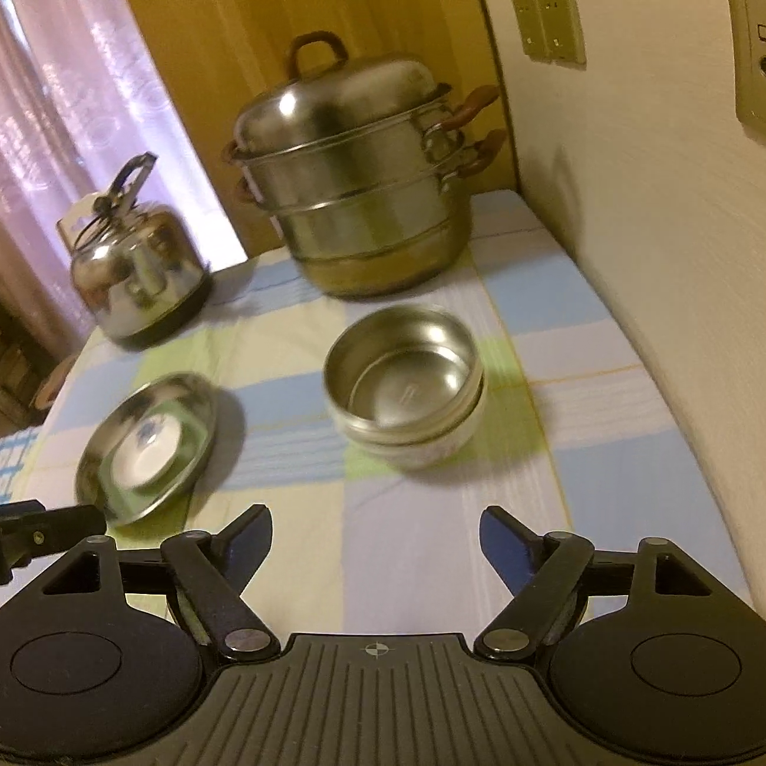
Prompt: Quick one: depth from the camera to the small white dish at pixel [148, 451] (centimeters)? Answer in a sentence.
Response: The small white dish at pixel [148, 451] is at a depth of 47.0 cm.

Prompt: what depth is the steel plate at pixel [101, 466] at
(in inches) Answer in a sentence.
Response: The steel plate at pixel [101, 466] is at a depth of 18.4 in.

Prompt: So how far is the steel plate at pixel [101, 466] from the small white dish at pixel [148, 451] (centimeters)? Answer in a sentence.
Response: The steel plate at pixel [101, 466] and the small white dish at pixel [148, 451] sit about 7.5 cm from each other.

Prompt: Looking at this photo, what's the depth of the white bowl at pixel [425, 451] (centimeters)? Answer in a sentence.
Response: In camera coordinates, the white bowl at pixel [425, 451] has a depth of 30.4 cm.

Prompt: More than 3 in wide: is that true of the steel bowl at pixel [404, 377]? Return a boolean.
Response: true

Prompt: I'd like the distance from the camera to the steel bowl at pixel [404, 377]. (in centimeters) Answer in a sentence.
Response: The estimated depth of the steel bowl at pixel [404, 377] from the camera is 36.5 cm.

